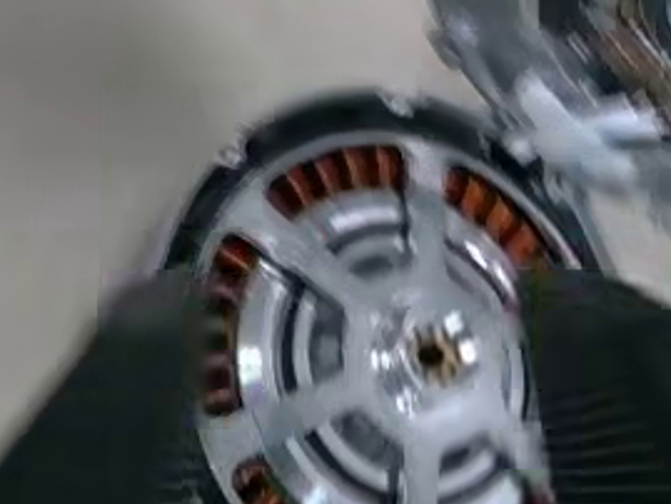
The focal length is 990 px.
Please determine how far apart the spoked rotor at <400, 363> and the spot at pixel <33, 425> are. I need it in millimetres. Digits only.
90
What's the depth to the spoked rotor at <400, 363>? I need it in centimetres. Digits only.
15.4
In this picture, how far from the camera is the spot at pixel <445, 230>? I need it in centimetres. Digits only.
16.1
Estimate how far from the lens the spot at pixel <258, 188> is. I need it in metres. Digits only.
0.154
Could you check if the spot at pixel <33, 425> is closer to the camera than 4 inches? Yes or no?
yes
